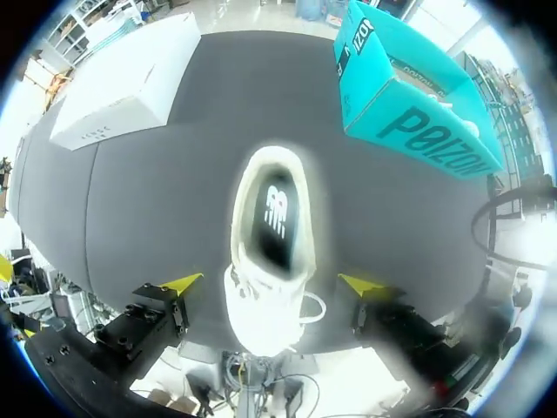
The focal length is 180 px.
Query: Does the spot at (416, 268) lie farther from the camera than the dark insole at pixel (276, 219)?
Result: yep
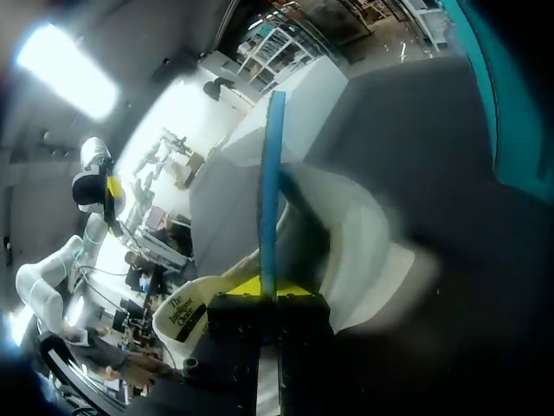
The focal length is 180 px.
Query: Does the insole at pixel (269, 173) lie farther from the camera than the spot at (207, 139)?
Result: nope
